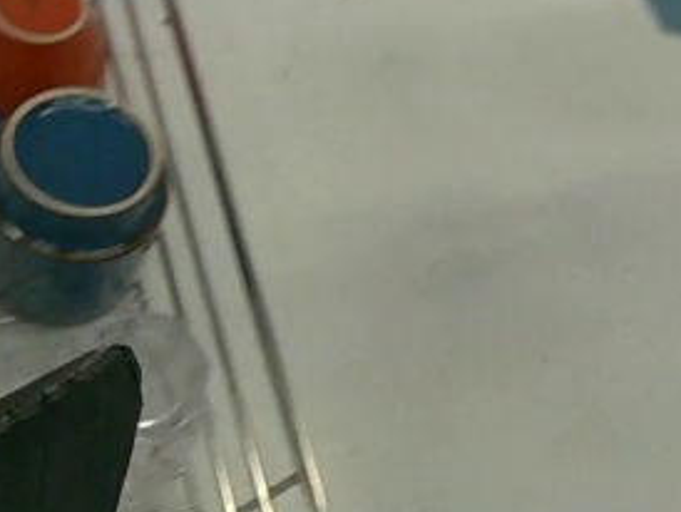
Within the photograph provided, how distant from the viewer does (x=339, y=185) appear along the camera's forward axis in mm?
487

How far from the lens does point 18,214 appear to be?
0.332m

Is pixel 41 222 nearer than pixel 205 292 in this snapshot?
Yes

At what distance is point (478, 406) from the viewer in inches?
17.89

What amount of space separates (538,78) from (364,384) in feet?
0.735

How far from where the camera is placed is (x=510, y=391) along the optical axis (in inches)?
18.21

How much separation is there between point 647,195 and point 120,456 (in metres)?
0.455

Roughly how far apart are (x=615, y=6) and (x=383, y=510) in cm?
36.5

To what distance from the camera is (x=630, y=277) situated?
51.4cm

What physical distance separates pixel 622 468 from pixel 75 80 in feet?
0.995

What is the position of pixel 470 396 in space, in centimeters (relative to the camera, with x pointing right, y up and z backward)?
(6.2, -6.6, -45.5)

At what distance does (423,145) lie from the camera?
513 millimetres

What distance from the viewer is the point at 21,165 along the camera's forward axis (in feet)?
1.076

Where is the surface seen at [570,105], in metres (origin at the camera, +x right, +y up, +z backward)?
(0.135, 0.088, -0.556)

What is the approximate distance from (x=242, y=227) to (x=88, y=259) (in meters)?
0.124

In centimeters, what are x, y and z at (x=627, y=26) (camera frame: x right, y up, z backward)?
(18.4, 14.7, -60.2)

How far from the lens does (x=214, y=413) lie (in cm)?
41.9

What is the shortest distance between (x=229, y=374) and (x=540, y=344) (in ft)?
0.511

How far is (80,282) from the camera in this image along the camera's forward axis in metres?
0.356
